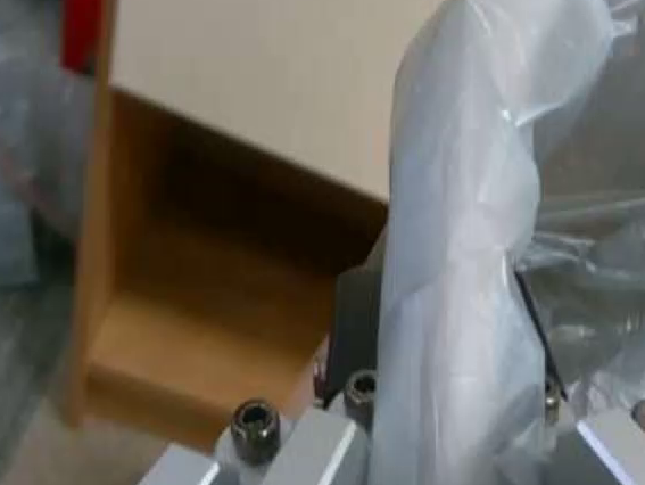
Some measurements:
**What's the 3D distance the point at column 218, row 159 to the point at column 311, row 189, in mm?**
~120 millimetres

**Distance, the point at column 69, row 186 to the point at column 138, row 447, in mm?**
Just about 205 millimetres.

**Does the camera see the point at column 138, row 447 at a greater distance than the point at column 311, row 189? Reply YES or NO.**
NO

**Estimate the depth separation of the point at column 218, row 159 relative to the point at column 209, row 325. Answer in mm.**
Around 164 millimetres, I think.

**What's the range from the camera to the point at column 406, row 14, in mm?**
321 millimetres or so.

